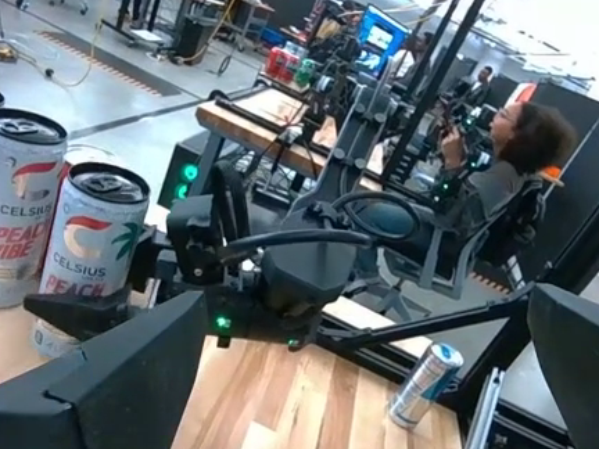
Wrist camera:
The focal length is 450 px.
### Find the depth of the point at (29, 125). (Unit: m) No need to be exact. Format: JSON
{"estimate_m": 0.3}

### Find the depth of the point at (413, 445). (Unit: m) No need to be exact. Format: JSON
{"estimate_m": 0.6}

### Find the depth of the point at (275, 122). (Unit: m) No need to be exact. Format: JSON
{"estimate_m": 1.9}

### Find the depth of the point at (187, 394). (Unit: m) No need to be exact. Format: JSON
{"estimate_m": 0.1}

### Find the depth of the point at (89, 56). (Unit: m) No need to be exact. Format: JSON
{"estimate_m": 4.3}

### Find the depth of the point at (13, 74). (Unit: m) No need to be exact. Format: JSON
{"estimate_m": 3.3}

